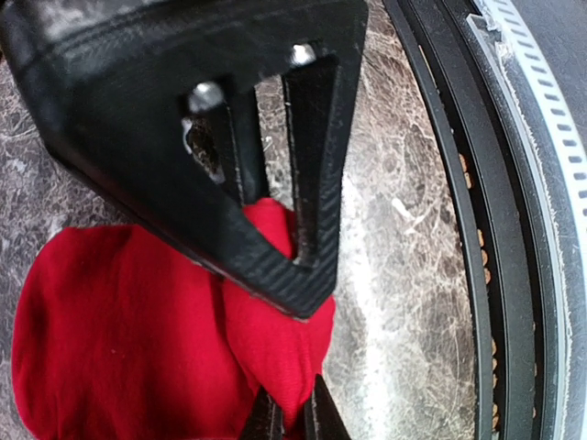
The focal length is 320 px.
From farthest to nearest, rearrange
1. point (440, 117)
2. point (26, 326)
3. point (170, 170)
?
1. point (440, 117)
2. point (26, 326)
3. point (170, 170)

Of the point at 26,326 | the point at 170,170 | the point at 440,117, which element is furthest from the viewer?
the point at 440,117

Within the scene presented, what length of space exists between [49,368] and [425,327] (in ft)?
0.495

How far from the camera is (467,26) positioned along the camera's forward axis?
0.150 meters

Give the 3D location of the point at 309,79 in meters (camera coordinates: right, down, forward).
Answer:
(0.005, -0.030, 0.063)

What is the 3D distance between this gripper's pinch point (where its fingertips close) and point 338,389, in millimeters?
24

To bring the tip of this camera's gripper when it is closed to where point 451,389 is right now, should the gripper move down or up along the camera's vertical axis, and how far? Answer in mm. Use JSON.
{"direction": "down", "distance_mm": 18}

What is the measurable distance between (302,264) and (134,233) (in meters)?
0.065

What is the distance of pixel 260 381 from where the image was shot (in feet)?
0.265

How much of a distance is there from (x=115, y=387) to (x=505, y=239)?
0.175m

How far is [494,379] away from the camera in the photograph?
0.111m

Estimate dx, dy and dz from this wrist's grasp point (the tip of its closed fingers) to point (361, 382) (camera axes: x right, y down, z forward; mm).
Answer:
(26, 8, 14)

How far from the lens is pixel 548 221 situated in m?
0.123

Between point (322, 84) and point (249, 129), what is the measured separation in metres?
0.024

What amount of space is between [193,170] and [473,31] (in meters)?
0.200

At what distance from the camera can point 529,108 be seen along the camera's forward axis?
0.449ft

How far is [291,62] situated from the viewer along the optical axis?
0.176 ft

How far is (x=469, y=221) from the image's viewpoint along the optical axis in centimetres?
12.1

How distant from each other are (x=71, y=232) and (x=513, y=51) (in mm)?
260

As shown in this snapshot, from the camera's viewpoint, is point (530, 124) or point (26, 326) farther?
point (530, 124)

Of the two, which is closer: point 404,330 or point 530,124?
point 404,330

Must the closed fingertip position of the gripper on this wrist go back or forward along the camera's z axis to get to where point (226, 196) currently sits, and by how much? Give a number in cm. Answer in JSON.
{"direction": "back", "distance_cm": 3.3}

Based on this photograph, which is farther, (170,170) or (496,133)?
(496,133)

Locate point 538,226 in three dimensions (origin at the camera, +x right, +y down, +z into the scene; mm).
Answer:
(128, 3, 124)

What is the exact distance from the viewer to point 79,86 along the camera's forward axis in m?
0.031

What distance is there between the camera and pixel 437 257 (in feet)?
0.384

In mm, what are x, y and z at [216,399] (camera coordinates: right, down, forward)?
(-23, 60, 94)
